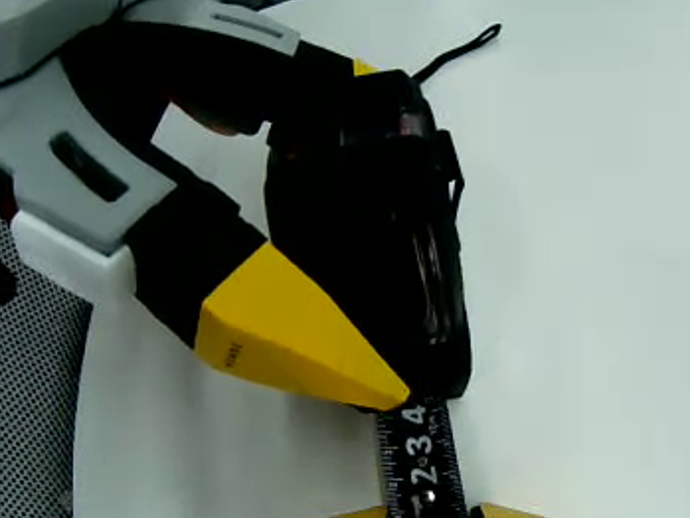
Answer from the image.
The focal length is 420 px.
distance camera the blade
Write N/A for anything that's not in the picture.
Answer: 11.0 cm
